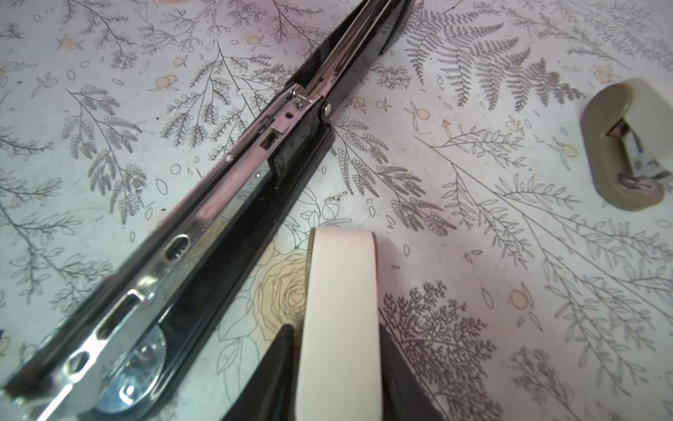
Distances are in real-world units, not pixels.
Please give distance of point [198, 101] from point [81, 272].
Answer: approximately 4.1 inches
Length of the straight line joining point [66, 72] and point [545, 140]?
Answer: approximately 12.4 inches
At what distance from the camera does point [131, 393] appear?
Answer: approximately 3.3 inches
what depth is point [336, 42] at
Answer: approximately 5.4 inches
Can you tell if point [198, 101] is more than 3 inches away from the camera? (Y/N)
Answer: Y
